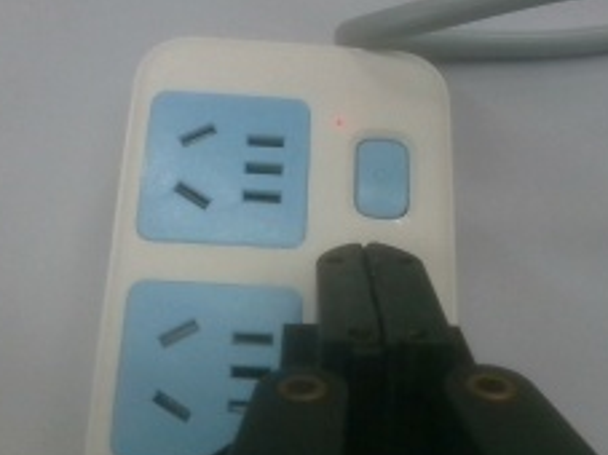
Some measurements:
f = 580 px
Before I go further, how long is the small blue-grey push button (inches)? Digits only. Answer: 0.7
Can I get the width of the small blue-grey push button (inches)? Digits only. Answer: 0.5
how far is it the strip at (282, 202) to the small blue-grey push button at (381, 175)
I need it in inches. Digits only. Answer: 0.9
